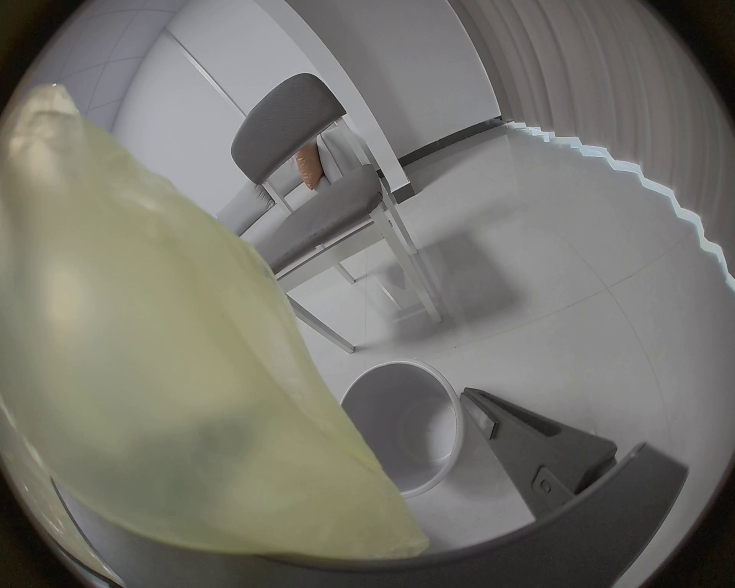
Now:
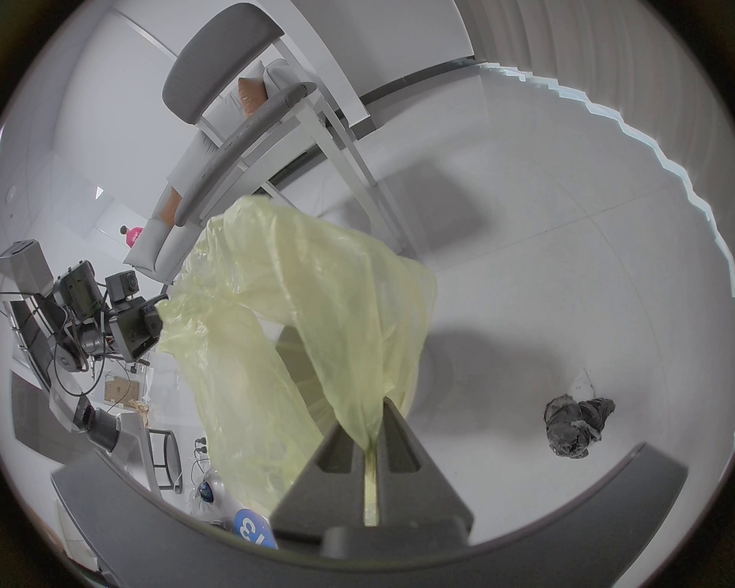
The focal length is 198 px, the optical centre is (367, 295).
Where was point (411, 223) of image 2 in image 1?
[449, 295]
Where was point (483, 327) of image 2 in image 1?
[509, 394]
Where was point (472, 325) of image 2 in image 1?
[500, 391]
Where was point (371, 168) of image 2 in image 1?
[412, 236]
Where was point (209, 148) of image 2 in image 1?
[260, 195]
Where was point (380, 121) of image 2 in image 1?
[418, 185]
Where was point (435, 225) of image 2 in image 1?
[471, 298]
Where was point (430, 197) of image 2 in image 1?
[466, 270]
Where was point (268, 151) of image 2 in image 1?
[343, 241]
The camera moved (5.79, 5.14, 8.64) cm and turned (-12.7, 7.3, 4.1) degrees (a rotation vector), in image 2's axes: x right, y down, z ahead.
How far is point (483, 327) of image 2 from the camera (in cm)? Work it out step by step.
Match in image 1: (509, 394)
Lens distortion: too large to triangulate
Depth: about 36.8 cm
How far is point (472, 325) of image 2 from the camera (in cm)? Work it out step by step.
Match in image 1: (500, 391)
Lens distortion: too large to triangulate
Depth: about 38.1 cm
